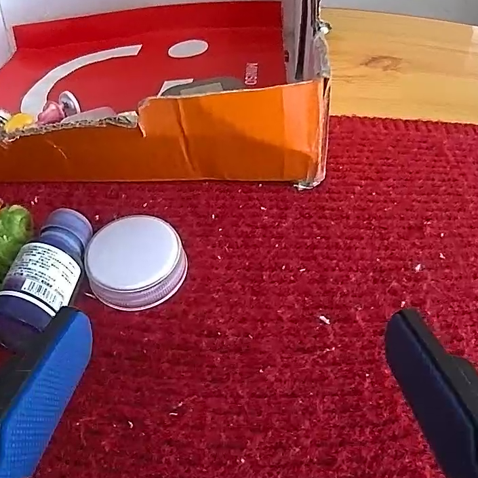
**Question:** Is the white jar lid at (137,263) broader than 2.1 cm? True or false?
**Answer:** true

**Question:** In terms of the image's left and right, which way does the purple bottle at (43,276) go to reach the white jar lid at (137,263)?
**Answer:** right

